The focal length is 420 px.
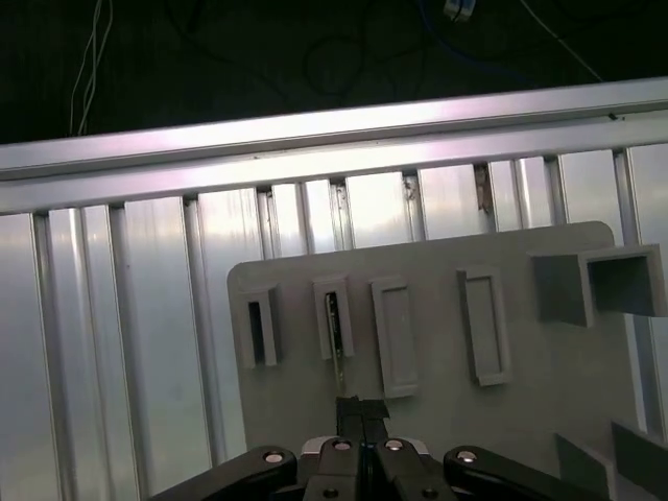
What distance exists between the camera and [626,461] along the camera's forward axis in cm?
20.9

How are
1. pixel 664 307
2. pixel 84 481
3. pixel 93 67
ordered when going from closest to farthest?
pixel 664 307
pixel 84 481
pixel 93 67

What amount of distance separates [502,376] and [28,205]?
0.861 ft

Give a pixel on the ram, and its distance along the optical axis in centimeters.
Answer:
[334, 330], 19.5 centimeters

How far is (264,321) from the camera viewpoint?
191 mm

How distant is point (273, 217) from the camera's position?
22.6 cm

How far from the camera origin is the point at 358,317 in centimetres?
21.4

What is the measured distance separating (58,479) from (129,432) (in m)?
0.044

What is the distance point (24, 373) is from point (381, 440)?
20.1 centimetres

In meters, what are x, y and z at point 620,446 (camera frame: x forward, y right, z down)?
(0.213, 0.150, 0.099)

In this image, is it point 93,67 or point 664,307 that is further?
point 93,67

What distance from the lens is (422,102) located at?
0.744 feet

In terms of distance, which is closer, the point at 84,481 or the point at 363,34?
the point at 84,481

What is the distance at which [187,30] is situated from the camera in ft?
3.472

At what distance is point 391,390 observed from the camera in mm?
203

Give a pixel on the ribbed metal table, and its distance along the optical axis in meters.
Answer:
(126, 314), 0.220 meters

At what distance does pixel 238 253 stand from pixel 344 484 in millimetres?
151

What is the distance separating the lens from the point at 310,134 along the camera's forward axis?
0.224 meters

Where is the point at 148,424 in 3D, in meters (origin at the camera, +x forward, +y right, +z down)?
(0.218, -0.098, 0.089)
